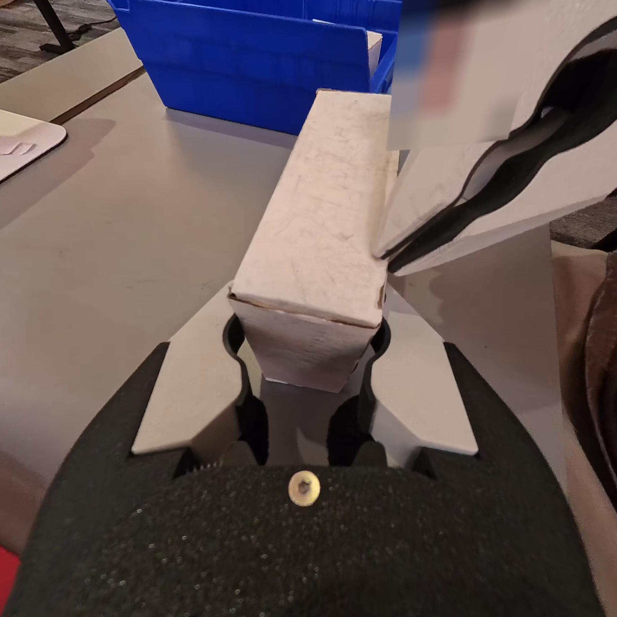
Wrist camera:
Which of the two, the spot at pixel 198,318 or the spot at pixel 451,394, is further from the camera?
the spot at pixel 198,318
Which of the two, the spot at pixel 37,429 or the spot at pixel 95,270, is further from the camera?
the spot at pixel 95,270
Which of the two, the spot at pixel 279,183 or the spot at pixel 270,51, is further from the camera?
the spot at pixel 270,51
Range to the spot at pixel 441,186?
7.3 centimeters
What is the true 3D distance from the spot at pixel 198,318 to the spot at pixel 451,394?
9.1 centimeters
